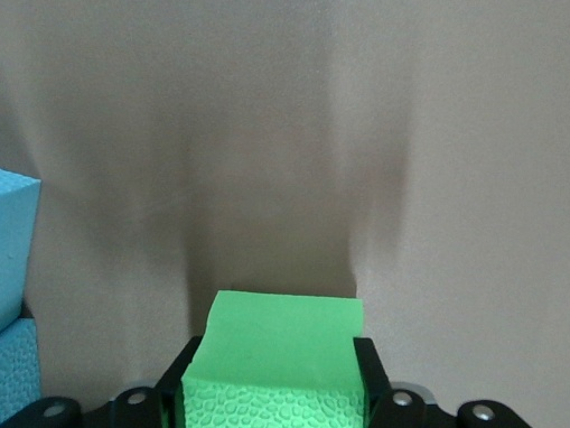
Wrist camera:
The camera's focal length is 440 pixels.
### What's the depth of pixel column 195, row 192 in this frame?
175mm.

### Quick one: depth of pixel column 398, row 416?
106mm.

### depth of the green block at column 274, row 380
127mm.

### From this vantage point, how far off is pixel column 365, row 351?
144mm.

